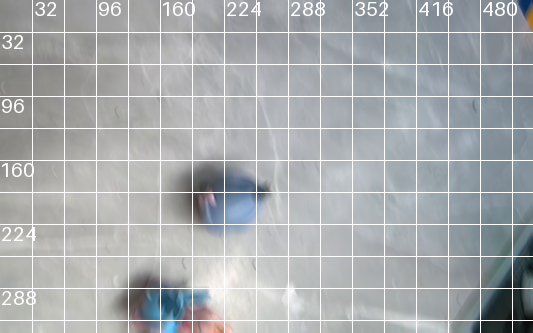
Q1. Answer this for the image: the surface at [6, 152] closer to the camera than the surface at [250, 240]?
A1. Yes.

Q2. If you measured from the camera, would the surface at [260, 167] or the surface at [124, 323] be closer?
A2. The surface at [124, 323].

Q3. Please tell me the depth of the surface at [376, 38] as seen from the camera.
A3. 40.8 cm.

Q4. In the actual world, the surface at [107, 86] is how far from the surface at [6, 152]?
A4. 7.1 cm.

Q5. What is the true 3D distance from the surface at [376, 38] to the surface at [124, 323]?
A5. 31.6 cm.

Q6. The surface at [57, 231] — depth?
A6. 21.4 cm.

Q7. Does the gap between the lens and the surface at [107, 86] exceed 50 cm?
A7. No.

